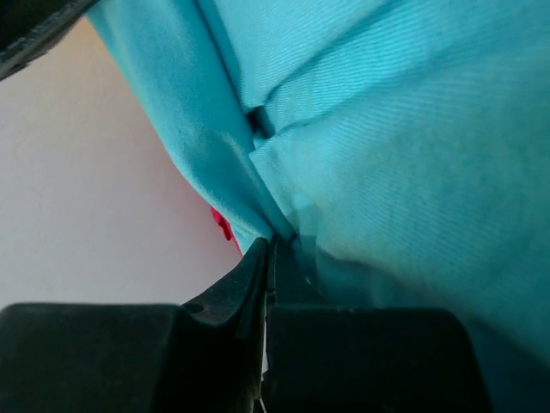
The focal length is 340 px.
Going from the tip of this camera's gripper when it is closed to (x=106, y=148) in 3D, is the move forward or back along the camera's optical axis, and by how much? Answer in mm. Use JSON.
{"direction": "forward", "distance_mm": 438}

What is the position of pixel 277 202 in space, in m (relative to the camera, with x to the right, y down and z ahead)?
(-0.002, -0.001, 0.133)

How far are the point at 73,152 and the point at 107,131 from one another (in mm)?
68

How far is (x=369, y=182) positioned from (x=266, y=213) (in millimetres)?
66

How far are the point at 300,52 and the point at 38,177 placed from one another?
0.641 metres

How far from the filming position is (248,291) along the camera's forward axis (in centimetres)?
8.8

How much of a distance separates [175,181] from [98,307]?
61.9cm

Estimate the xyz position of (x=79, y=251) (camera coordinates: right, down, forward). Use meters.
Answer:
(-0.362, 0.084, 0.598)

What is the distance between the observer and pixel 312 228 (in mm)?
120

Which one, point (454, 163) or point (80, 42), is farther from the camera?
point (80, 42)

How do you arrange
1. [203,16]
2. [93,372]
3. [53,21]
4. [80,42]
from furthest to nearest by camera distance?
1. [80,42]
2. [53,21]
3. [203,16]
4. [93,372]

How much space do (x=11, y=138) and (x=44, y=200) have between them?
4.31 inches

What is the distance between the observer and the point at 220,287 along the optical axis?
3.57 inches

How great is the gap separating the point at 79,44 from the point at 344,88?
64.0 centimetres

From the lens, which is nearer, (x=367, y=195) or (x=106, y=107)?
(x=367, y=195)

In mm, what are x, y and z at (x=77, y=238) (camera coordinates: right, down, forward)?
(-363, 60, 595)

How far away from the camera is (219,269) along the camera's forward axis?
0.671 meters

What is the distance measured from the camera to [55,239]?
0.585m

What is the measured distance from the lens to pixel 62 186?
1.895 feet

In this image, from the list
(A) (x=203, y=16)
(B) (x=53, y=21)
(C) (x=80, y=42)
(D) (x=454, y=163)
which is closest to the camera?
(D) (x=454, y=163)

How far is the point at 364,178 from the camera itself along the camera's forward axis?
0.081 metres

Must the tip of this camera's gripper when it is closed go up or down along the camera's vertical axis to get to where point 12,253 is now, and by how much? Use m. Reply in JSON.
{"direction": "down", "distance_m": 0.065}

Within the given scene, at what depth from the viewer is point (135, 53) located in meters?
0.128

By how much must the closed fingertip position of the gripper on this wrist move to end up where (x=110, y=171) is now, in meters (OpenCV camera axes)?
(-0.299, -0.077, 0.445)

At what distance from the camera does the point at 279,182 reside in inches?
4.88

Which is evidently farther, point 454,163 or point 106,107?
point 106,107

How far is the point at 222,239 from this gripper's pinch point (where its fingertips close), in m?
0.529
